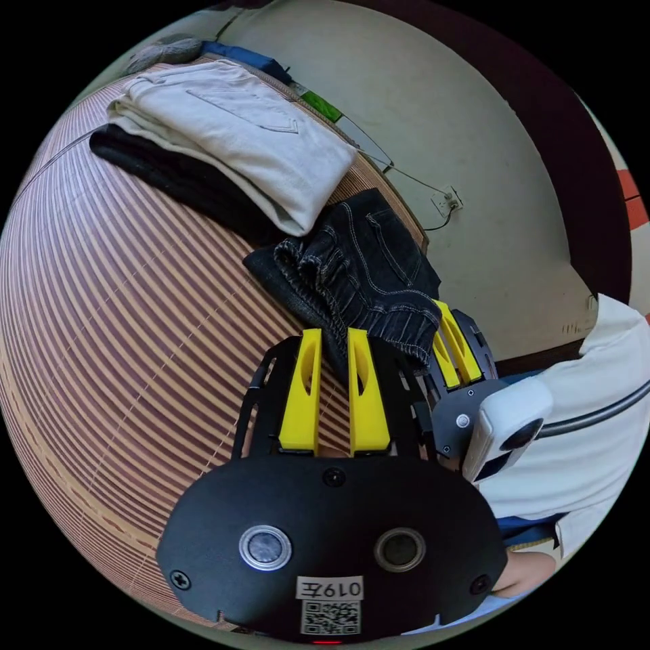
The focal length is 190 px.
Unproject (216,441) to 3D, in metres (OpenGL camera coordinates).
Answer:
(-0.092, -0.090, -0.122)

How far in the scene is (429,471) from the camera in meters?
0.045

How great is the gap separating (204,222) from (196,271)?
0.059 m

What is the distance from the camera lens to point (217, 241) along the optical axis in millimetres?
159

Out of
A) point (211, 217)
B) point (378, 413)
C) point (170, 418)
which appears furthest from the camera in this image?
point (211, 217)

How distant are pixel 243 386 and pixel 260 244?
0.478 feet

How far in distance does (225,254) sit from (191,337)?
0.088 metres

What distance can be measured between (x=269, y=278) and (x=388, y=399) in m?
0.146

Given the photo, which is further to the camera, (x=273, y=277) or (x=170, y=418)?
(x=273, y=277)

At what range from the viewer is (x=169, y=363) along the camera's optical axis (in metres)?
0.115

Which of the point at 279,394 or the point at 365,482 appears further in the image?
the point at 279,394

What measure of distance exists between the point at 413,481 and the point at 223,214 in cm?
24.6

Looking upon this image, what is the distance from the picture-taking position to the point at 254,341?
6.48 inches

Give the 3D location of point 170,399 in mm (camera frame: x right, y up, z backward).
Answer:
(-123, -53, -109)

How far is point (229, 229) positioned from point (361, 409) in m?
0.207

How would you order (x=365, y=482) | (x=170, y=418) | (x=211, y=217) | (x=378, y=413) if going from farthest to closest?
(x=211, y=217) > (x=170, y=418) > (x=378, y=413) > (x=365, y=482)

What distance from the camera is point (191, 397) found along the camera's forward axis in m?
0.120

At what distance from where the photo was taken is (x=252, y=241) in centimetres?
18.2

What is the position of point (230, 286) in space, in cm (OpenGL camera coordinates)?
(-9.3, 4.2, -16.1)

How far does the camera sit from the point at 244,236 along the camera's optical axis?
17.8 cm

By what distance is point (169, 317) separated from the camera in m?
0.122

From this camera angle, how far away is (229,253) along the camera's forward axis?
165mm

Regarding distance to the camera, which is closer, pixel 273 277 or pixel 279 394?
pixel 279 394
